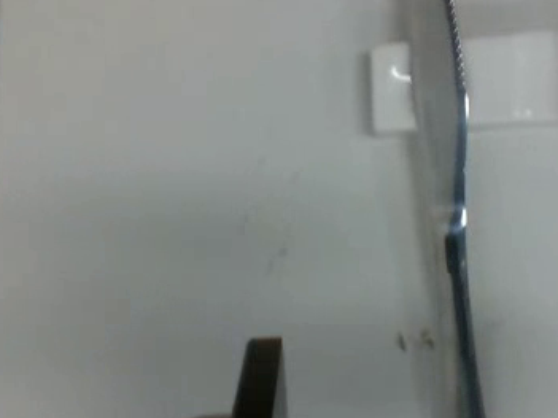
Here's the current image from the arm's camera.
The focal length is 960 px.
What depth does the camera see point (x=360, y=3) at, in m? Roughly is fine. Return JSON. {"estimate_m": 0.36}
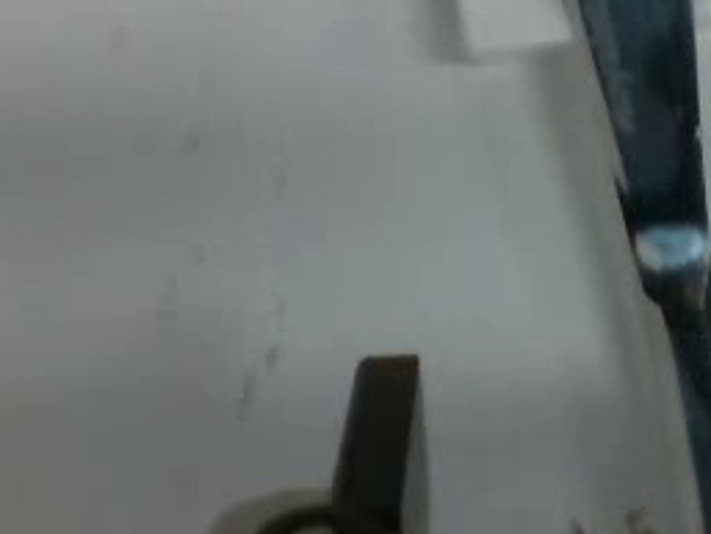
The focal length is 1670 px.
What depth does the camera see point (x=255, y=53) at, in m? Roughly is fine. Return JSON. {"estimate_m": 0.26}
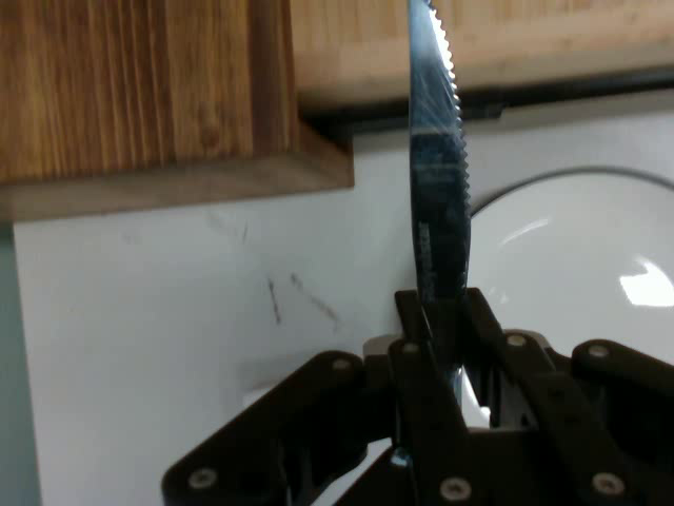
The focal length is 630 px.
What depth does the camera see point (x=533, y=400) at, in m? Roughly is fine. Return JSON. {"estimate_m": 0.12}
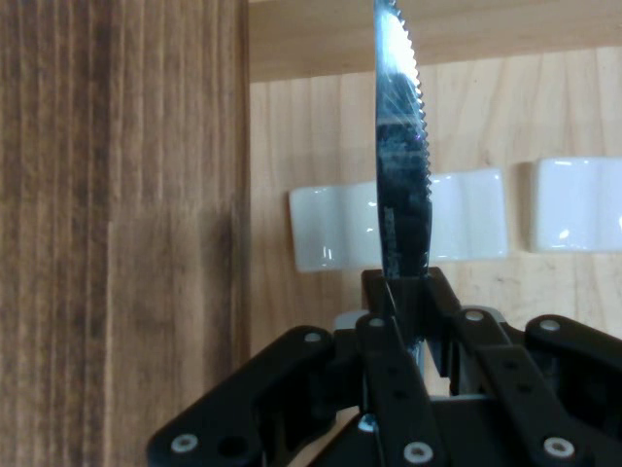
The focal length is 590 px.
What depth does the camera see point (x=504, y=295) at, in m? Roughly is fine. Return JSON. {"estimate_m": 0.28}
